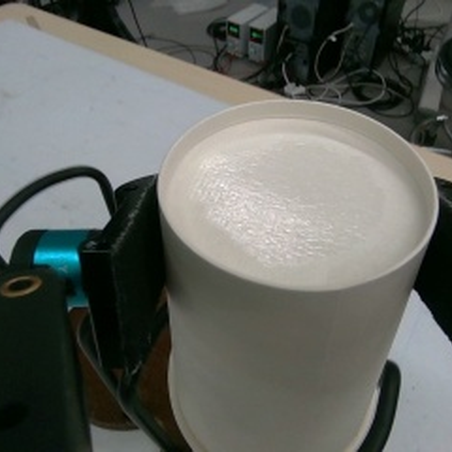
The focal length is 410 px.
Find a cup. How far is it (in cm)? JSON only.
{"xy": [296, 198], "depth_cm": 9.1}
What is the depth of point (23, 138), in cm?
42.4
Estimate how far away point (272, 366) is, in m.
0.09
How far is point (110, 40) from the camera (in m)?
0.59
